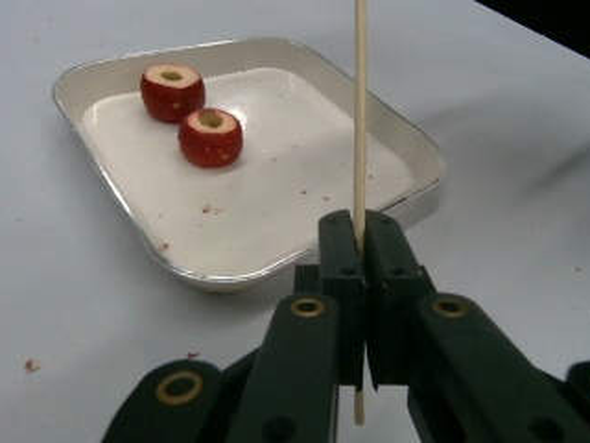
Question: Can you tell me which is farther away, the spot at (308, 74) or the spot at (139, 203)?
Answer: spot at (308, 74)

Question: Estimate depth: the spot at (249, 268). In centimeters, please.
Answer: 15.5

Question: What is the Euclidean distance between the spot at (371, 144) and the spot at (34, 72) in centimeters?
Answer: 18.7

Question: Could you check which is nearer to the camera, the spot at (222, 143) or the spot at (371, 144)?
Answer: spot at (222, 143)

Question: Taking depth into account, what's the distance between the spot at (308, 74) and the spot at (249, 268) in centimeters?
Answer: 15.3

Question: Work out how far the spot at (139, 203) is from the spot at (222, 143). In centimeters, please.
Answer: 4.3

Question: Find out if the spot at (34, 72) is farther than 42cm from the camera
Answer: No.

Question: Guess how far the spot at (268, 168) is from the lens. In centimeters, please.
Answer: 19.5

